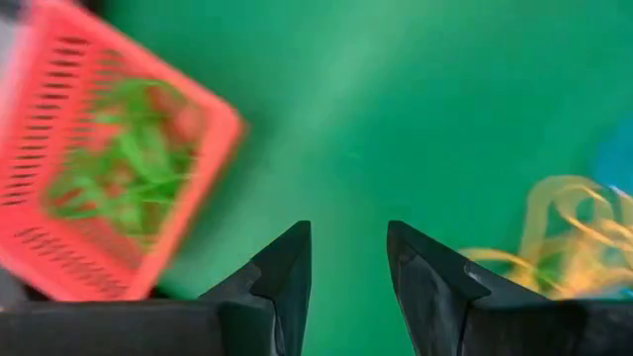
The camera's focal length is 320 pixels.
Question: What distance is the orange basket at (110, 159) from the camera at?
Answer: 0.220 m.

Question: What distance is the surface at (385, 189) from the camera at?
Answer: 0.206 m.

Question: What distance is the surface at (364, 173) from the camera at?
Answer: 0.206 m.

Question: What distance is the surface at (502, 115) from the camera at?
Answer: 0.188 m.

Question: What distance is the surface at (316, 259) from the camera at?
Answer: 0.222 m.

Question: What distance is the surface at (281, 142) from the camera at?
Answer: 0.210 m.

